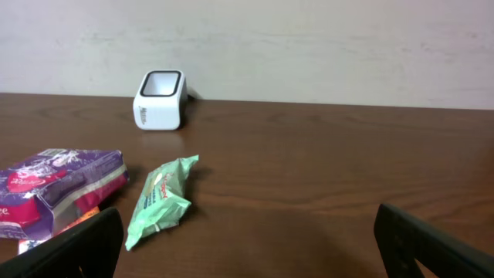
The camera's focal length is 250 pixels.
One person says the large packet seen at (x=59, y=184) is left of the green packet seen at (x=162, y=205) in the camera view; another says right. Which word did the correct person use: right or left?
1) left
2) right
1) left
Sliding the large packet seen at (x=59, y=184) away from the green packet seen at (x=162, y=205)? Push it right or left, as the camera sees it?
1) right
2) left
2) left
